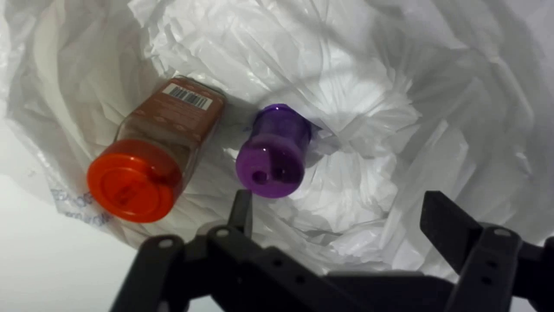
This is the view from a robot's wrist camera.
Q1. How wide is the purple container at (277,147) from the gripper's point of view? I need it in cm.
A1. approx. 3.9 cm

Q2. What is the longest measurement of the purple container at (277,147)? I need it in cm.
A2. approx. 6.5 cm

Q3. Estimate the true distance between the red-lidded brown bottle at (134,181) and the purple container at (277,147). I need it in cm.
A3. approx. 8.1 cm

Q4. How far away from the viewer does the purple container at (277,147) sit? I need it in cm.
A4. approx. 19.2 cm

